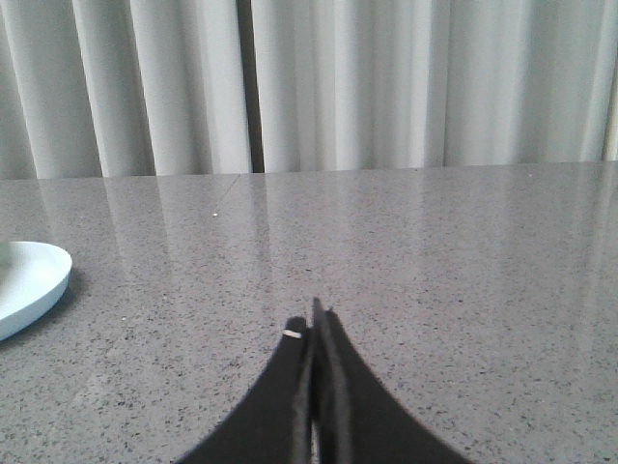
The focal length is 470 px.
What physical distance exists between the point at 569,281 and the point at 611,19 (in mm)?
470

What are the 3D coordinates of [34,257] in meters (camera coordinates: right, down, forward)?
(-0.240, 0.033, 0.424)

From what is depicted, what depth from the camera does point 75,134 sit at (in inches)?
30.11

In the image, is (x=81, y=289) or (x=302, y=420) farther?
(x=81, y=289)

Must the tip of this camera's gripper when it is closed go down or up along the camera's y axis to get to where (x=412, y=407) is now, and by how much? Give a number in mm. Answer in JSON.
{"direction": "down", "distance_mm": 64}

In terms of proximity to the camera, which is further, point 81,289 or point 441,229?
point 441,229

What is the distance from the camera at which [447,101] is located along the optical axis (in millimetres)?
705

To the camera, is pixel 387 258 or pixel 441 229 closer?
pixel 387 258

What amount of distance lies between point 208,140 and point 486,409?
626 mm

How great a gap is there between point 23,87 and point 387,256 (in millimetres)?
622

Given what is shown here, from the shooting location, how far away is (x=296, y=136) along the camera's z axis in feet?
2.42

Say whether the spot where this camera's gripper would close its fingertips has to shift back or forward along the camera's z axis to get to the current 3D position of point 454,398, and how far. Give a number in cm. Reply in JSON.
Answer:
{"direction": "forward", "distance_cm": 13.5}

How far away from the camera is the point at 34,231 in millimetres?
528

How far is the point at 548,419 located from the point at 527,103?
1.861 feet

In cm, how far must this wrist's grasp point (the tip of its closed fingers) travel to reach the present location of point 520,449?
15.7

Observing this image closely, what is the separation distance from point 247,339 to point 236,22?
52.8 centimetres

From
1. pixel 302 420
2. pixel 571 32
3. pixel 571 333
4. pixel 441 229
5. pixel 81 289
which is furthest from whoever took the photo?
pixel 571 32

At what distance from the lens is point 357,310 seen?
13.29 inches

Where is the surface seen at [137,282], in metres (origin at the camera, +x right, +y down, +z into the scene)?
(-0.140, 0.051, 0.397)

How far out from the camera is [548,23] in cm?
66.5

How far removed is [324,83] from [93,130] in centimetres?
38.0

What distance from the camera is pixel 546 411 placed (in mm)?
239

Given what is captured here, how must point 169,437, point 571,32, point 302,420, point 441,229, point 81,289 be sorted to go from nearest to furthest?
point 302,420, point 169,437, point 81,289, point 441,229, point 571,32

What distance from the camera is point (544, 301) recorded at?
33.9 centimetres

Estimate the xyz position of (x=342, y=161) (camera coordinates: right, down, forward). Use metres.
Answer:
(0.056, -0.090, 0.725)

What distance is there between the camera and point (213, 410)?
0.824ft

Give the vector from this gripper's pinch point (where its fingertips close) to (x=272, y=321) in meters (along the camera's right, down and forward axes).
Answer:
(-0.026, 0.038, 0.213)
